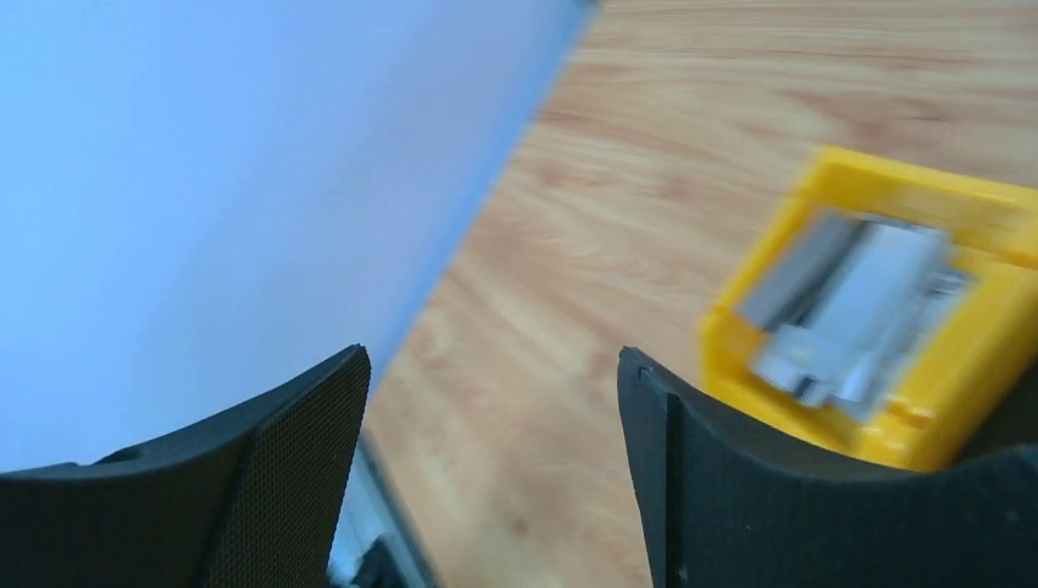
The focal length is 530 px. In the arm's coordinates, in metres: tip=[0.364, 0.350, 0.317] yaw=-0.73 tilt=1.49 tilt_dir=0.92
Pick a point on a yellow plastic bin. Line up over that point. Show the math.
Yellow plastic bin: at (974, 358)
Going straight down, the gripper lands at: (831, 513)
Error right in the image ≈ 0.100 m
Error up in the image ≈ 0.043 m
Image right, in the arm's axes = (cos(yaw), sin(yaw)) = (cos(-0.73), sin(-0.73)) = (0.745, -0.667)
Image up, in the arm's axes = (-sin(yaw), cos(yaw)) = (0.667, 0.745)
Move = error right * image right + error up * image up = 0.100 * (0.745, -0.667) + 0.043 * (0.667, 0.745) = (0.103, -0.035) m
New position = tip + move = (0.364, 0.350) + (0.103, -0.035) = (0.467, 0.315) m
Length of the move = sqrt(0.103^2 + (-0.035)^2) = 0.109 m
Already lined up (within 0.02 m)? 0.109 >= 0.02, so no
